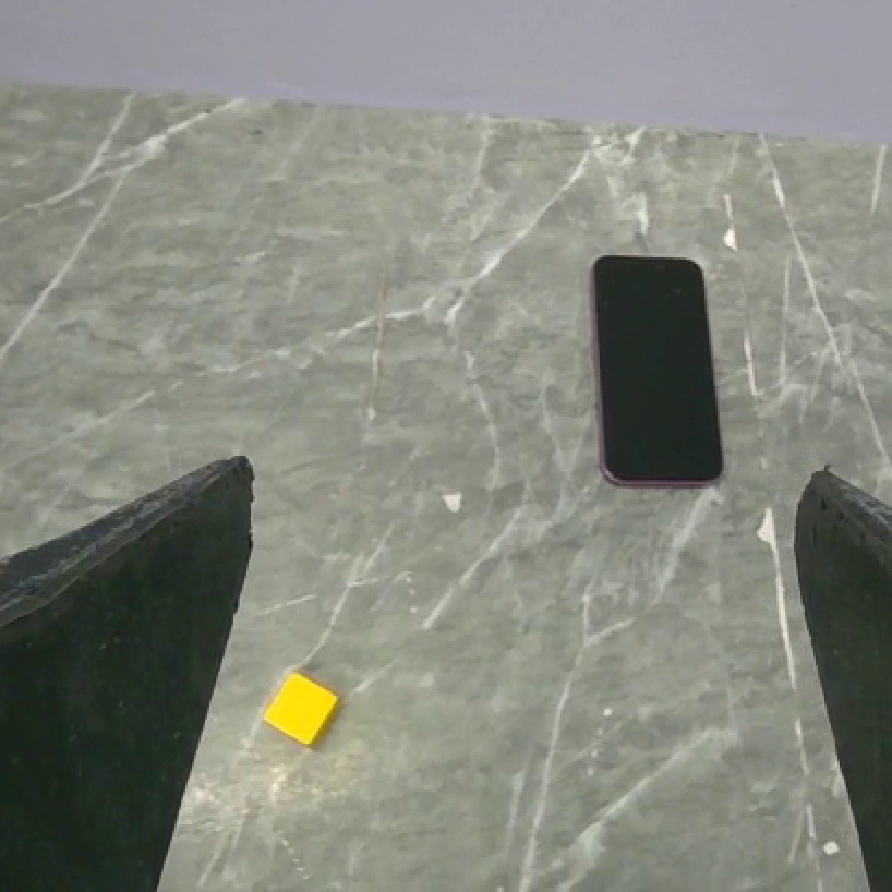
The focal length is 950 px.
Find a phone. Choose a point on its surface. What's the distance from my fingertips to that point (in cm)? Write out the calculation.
Where the fingertips would meet: pixel (521, 485), depth ≈ 14.9 cm
Phone: pixel (655, 369), depth ≈ 55.9 cm
Ahead = object depth - fingertip depth = 55.9 - 14.9 = 41.0 cm
Right of the fingertips ≈ 6.2 cm
Down from the fingertips ≈ -2.0 cm
Total distance = √(ahead² + right² + down²) = √(41.0² + 6.2² + (-2.0)²) = 41.5 cm
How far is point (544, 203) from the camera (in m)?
0.607
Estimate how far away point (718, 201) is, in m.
0.628
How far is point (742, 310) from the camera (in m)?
0.593
